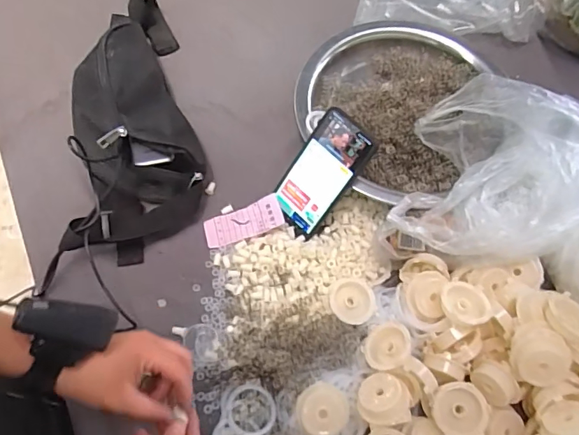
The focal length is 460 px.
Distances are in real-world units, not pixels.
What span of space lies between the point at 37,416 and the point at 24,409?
0.61 inches

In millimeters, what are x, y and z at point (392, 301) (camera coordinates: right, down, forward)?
(123, 100, 549)

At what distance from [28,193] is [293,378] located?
420 mm

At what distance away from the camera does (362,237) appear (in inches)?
23.44

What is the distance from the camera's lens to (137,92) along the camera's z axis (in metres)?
0.621

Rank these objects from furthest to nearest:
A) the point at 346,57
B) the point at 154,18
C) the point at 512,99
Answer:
the point at 154,18, the point at 346,57, the point at 512,99

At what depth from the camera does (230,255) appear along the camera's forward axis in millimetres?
577

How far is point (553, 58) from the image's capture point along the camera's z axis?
765mm

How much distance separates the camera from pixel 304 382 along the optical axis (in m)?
0.498

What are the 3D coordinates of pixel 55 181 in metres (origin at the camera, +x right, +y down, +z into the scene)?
(-0.311, -0.048, 0.624)

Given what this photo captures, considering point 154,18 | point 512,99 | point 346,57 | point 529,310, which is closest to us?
point 529,310

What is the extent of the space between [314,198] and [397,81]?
24.6 centimetres

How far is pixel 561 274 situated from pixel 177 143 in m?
0.488

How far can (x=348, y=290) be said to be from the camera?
1.781ft

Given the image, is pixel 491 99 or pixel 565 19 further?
pixel 565 19

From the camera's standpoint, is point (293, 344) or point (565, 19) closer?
point (293, 344)

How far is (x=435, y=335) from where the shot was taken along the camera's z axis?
50.5 centimetres

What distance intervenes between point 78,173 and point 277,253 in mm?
289

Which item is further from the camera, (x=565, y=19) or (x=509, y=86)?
(x=565, y=19)

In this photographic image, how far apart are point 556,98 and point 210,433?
1.816 ft

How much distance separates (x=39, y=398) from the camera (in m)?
0.510

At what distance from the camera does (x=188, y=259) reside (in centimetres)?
58.9

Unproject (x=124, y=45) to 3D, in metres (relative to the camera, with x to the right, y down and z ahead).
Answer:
(-0.241, -0.251, 0.680)
